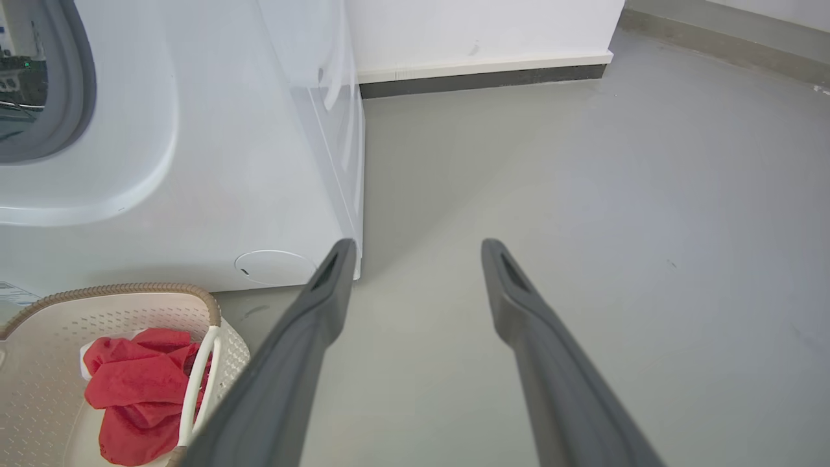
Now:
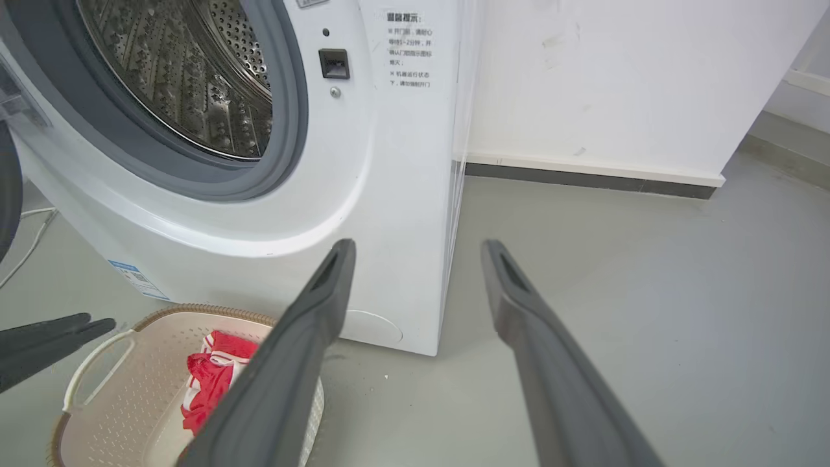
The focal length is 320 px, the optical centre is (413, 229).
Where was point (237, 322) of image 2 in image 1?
[119, 300]
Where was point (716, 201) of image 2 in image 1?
[608, 79]
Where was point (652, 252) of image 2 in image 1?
[554, 138]
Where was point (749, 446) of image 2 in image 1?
[655, 286]
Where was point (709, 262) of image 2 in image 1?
[605, 136]
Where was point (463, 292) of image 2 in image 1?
[379, 215]
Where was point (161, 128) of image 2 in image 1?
out of view
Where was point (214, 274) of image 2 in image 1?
[76, 255]
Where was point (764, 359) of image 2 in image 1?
[660, 210]
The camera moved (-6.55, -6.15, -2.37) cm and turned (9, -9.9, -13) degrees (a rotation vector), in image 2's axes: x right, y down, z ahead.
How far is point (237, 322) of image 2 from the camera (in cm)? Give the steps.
In image 1: (119, 300)
Lens distortion: too large to triangulate
Depth ≈ 48.4 cm
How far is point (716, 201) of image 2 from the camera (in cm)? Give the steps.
In image 1: (608, 79)
Lens distortion: too large to triangulate
Depth ≈ 85.2 cm
